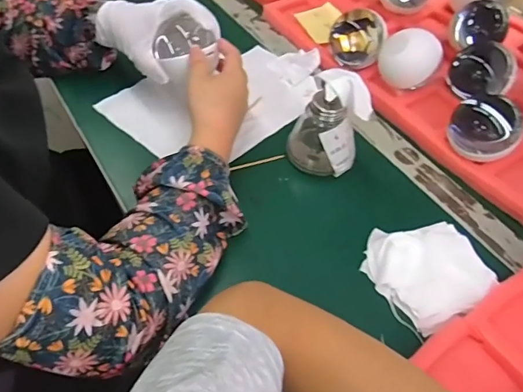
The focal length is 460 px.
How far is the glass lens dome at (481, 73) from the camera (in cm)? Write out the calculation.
Edges: (447, 71), (516, 71)
Physical size ≈ 8.8 cm
Apparent size = 516 - 447 = 69 px
Depth = focal length * physical size / apparent size = 460 * 8.8 / 69 = 58.7 cm
